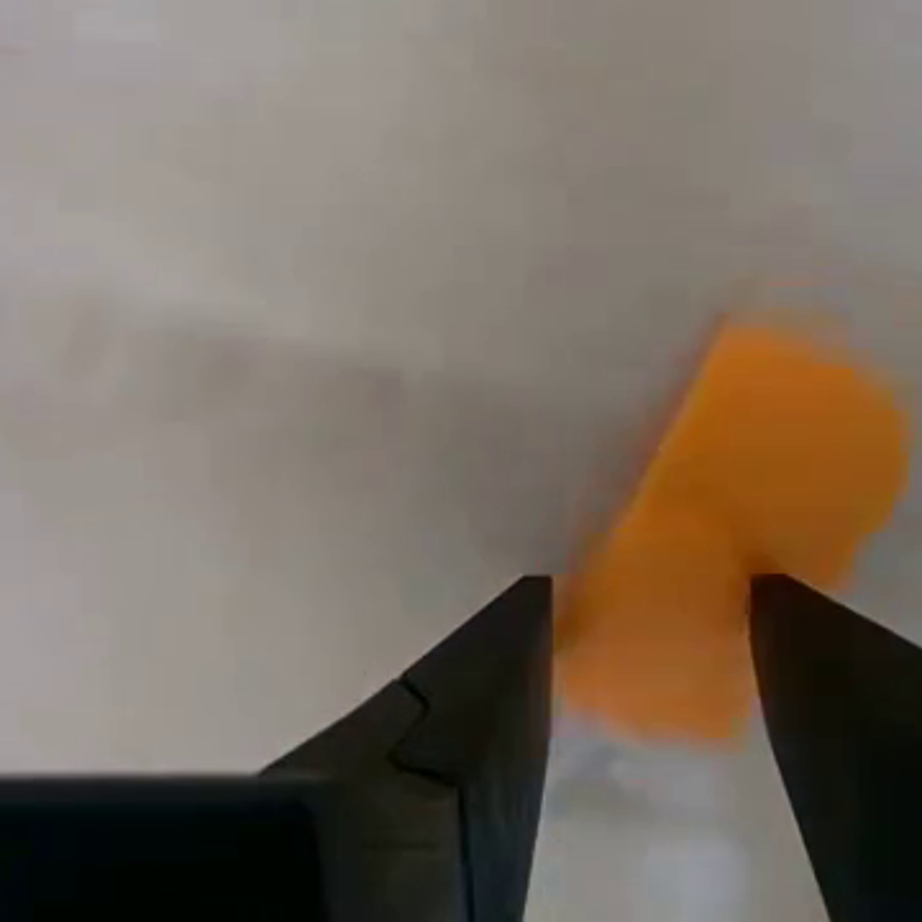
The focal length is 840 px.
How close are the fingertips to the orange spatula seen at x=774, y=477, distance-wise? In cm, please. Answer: The orange spatula seen at x=774, y=477 is located 2.3 cm from the end effector's fingertips.
